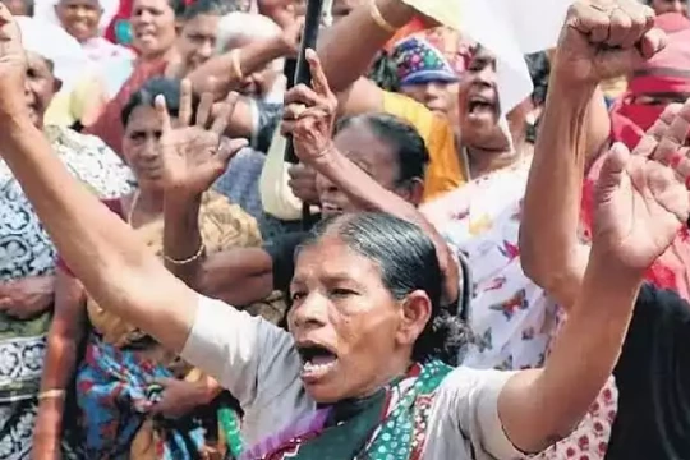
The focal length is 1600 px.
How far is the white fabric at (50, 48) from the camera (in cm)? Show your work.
Opposite edges: (14, 16), (75, 78)
True size ~ 31.1 cm
Size in pixels = sqrt((75 - 14)**2 + (78 - 16)**2) = 87 px
Depth = focal length * true size / size in pixels = 1600 * 31.1 / 87 = 572.0 cm
